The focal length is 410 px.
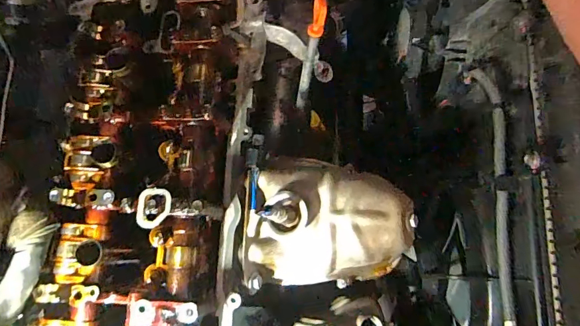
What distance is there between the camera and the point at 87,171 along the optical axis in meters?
0.43

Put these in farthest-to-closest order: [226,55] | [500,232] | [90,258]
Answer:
[226,55]
[500,232]
[90,258]

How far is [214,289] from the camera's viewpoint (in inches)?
16.51

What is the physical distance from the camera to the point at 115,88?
451mm

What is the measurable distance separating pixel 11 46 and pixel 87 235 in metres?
0.25

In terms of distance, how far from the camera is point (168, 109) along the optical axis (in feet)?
1.35

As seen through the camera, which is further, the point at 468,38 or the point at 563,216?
the point at 468,38

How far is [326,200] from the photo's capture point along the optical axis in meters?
0.42

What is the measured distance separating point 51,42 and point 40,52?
0.02 m

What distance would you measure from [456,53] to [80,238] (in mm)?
481

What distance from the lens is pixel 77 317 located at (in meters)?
0.41

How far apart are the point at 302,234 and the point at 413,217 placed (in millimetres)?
113

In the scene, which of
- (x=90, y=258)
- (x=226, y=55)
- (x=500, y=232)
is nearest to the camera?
(x=90, y=258)

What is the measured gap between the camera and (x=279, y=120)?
0.57 meters

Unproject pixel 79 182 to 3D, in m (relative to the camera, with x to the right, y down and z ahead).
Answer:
(-0.218, 0.020, 0.428)

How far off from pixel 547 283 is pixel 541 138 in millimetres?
135

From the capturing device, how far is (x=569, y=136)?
1.252 ft

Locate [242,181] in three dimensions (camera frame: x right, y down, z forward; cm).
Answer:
(-5.1, 2.0, 44.2)

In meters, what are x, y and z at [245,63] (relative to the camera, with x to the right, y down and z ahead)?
(-0.049, -0.112, 0.462)

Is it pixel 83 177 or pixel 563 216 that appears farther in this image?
pixel 83 177

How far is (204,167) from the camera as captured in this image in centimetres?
43.3

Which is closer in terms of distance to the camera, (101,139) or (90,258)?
(90,258)

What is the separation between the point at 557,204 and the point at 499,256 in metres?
0.08
